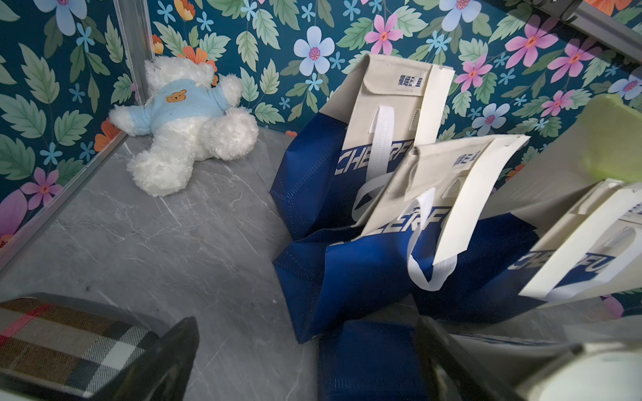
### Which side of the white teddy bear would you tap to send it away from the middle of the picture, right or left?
right

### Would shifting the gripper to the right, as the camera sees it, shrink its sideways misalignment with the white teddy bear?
no

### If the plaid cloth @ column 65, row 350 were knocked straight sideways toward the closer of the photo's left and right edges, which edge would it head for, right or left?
left

